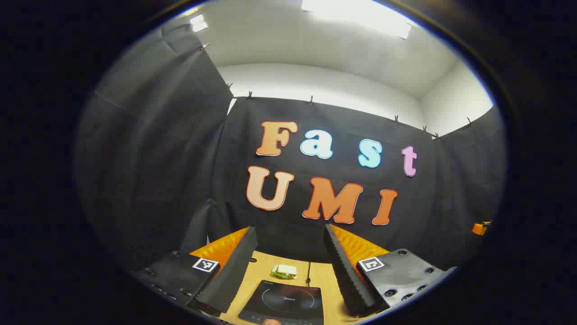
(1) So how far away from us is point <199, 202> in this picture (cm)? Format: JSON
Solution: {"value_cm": 82.7}
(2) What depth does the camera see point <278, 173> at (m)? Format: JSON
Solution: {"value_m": 0.858}
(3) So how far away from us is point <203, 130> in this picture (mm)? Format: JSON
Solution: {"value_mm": 795}
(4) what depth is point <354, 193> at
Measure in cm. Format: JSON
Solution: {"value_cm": 77.3}
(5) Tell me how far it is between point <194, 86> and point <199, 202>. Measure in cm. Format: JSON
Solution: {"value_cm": 85.0}
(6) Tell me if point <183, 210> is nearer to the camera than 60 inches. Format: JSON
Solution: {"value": true}
